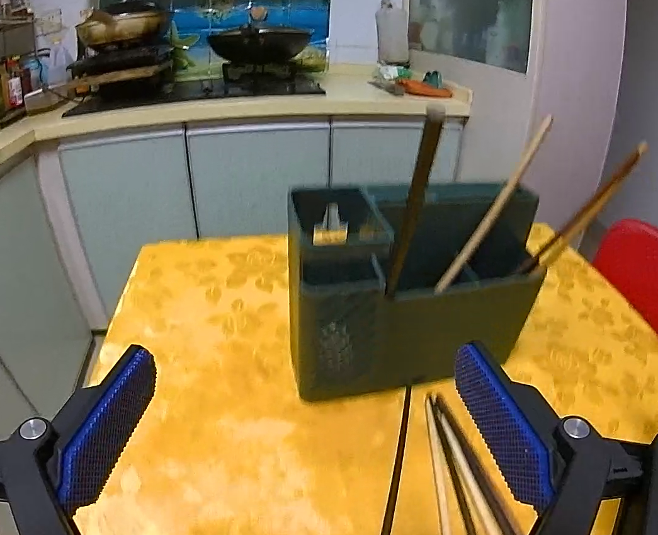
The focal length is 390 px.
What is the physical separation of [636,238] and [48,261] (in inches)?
59.17

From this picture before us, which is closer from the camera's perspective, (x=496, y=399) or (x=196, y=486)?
(x=496, y=399)

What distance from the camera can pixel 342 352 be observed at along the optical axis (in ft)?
0.933

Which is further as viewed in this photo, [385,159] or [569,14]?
[385,159]

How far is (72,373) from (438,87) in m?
1.403

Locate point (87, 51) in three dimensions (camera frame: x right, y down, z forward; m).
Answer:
(-0.811, -0.721, 0.970)

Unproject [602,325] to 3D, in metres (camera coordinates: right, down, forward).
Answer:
(0.348, 0.079, 0.398)

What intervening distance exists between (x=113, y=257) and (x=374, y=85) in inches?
38.06

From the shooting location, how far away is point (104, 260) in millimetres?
1010

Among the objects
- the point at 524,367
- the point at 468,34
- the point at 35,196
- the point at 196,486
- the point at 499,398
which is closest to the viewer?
the point at 499,398

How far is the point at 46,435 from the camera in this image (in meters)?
0.062

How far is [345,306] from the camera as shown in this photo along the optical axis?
257mm

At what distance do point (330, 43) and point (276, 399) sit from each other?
53.65 inches

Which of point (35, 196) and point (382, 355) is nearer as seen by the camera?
point (382, 355)

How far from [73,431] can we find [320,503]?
0.226 meters

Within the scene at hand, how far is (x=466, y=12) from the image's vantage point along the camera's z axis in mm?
878

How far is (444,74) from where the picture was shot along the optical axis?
1065 mm

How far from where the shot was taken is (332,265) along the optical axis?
9.49 inches

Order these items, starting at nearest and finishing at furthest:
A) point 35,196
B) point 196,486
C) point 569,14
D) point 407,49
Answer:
point 196,486, point 569,14, point 35,196, point 407,49

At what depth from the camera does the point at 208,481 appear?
0.248 meters

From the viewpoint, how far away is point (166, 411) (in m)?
0.296

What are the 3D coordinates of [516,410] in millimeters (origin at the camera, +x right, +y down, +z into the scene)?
(45, 35, 81)

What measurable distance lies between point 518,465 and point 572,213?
105.5cm
